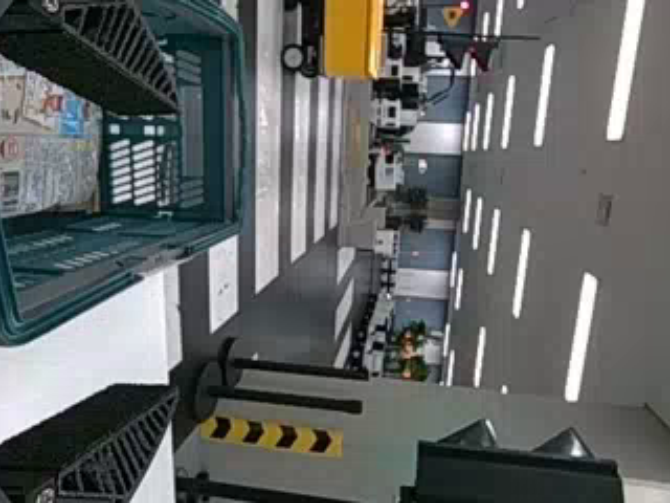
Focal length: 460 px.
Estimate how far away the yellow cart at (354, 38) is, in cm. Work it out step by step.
Actual size: about 60.3 cm
Endpoints: (303, 37), (382, 40)
Size in the image = sqrt((382 - 303)^2 + (40 - 37)^2) = 79 px
Distance = focal length * actual size / size in the image = 460 * 60.3 / 79 = 351.1 cm
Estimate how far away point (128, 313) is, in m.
0.551
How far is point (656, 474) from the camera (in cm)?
226.0
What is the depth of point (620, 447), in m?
2.471
